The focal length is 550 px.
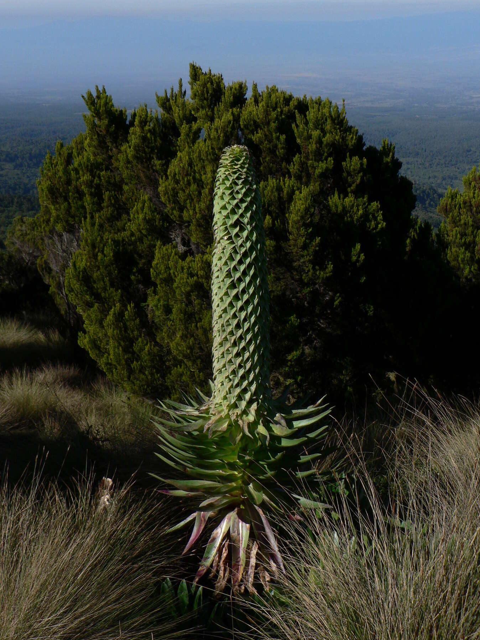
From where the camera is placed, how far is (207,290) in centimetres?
523

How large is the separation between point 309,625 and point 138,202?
470 centimetres

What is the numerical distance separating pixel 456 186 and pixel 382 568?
2116 inches

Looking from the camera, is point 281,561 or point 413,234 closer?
point 281,561

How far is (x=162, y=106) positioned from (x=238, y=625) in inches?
231

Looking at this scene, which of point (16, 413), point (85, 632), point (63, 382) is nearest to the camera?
point (85, 632)

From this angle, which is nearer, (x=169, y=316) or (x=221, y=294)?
(x=221, y=294)

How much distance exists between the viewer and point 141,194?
612 cm

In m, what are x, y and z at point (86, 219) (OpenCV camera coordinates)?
(-1.76, -1.15, 6.32)

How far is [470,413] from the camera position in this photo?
4.70 metres

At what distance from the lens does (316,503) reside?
2.46 m

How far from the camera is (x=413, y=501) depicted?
8.86 feet

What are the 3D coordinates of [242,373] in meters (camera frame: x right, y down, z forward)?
(0.01, 0.25, 2.57)

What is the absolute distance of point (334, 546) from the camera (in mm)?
2249

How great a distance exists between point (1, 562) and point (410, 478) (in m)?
2.26

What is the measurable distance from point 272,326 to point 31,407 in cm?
247

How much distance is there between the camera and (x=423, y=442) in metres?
3.83

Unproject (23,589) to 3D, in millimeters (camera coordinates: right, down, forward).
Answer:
(-842, 1045, 2123)

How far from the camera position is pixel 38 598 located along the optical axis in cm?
211

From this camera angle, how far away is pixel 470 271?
7183mm

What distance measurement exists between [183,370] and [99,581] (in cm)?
317

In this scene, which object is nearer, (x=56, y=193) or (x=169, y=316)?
(x=169, y=316)

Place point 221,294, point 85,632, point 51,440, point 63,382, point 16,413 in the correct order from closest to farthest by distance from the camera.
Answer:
point 85,632 → point 221,294 → point 51,440 → point 16,413 → point 63,382
